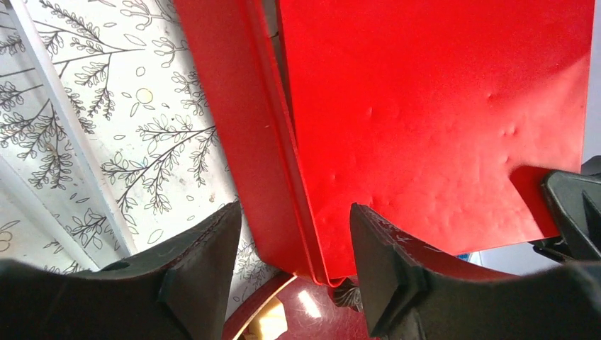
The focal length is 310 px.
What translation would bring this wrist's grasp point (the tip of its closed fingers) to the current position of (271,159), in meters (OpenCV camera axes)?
(-0.016, -0.027, 0.027)

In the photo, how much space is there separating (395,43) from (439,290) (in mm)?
164

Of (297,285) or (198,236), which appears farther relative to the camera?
(297,285)

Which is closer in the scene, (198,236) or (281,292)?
(198,236)

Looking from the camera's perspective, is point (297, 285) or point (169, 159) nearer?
point (169, 159)

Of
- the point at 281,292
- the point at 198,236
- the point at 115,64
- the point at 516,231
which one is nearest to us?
the point at 198,236

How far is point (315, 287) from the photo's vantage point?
28.0cm

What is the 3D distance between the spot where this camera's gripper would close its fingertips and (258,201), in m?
0.061

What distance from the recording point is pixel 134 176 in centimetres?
17.1

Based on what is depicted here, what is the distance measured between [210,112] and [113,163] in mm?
65

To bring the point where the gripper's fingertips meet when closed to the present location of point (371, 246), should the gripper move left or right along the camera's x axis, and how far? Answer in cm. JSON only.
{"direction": "right", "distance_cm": 2.7}

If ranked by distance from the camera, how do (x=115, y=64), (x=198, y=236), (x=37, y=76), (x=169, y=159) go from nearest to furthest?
(x=198, y=236) → (x=37, y=76) → (x=115, y=64) → (x=169, y=159)

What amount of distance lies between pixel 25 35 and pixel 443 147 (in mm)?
221

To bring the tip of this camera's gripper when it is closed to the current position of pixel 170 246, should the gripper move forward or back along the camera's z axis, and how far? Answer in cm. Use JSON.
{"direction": "back", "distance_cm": 6.0}

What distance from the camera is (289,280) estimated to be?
0.230 meters

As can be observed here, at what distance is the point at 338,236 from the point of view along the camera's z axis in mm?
193

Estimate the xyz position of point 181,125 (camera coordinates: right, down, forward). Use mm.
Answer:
(-76, -30, 191)

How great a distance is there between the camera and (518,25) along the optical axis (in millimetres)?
187

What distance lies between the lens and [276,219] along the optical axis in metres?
0.197

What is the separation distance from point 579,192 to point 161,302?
0.866ft

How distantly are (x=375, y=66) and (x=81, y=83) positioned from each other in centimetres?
16.0

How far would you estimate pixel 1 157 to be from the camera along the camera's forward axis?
13.2cm

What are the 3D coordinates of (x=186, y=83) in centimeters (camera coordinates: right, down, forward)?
(-7.3, -5.7, 19.2)

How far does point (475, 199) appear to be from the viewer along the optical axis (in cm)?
20.7

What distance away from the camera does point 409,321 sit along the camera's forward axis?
72mm

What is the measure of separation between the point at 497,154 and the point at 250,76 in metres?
0.169

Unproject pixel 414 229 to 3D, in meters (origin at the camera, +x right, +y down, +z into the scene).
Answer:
(0.076, 0.038, 0.205)
